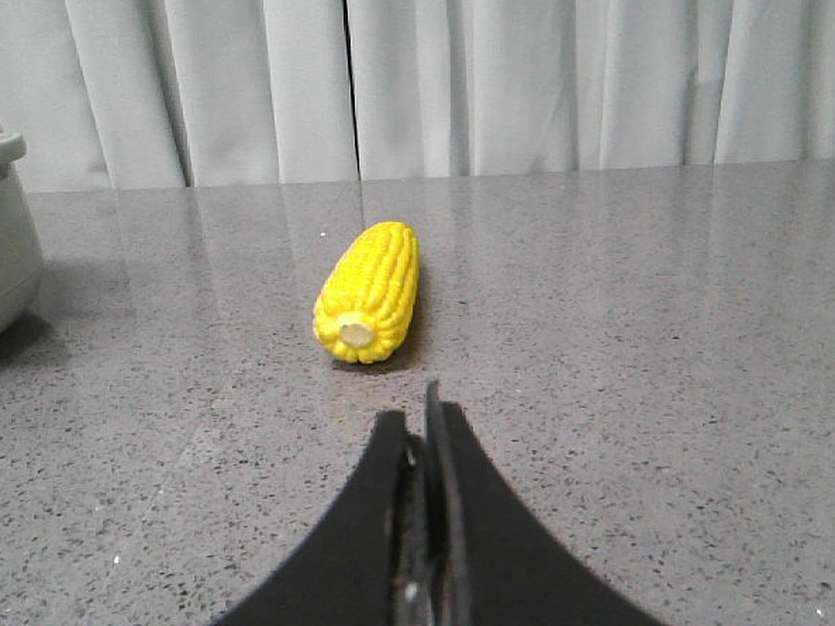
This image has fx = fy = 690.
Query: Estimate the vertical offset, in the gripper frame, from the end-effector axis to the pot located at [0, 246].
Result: down 5.2 centimeters
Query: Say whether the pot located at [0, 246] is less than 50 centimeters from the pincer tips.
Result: yes
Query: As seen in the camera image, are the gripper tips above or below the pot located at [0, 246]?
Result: below
